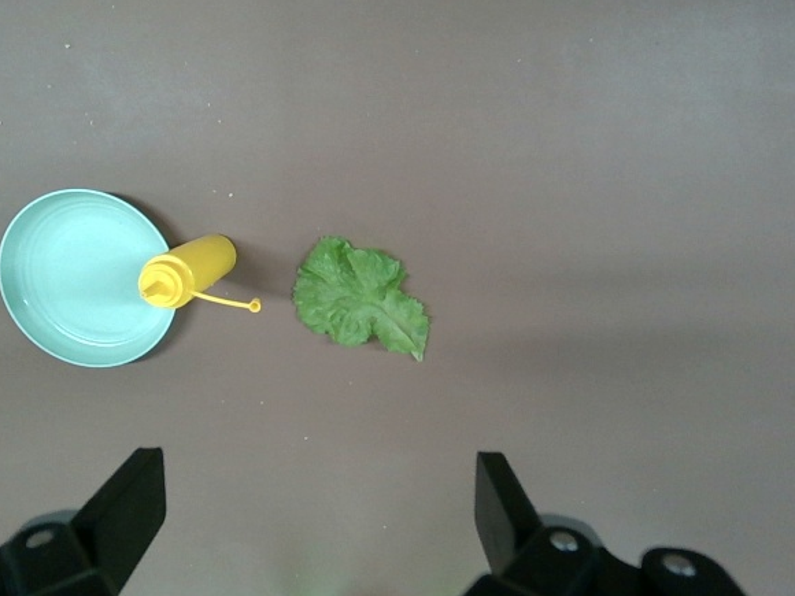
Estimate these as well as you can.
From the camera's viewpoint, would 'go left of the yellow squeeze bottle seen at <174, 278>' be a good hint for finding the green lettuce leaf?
No.
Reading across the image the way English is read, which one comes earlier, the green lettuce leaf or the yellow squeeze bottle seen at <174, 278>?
The yellow squeeze bottle.
